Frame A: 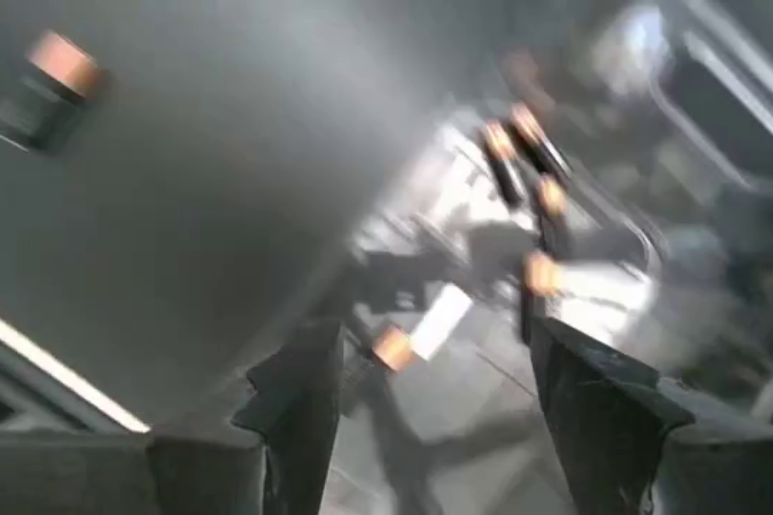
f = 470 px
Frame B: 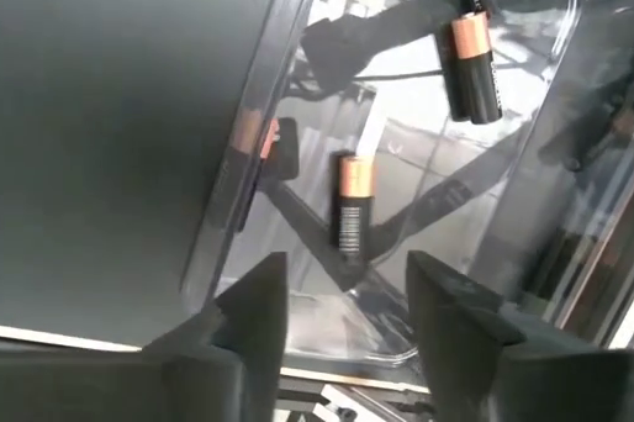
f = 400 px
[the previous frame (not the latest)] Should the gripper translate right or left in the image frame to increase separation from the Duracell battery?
right
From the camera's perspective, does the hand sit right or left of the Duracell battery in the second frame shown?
left
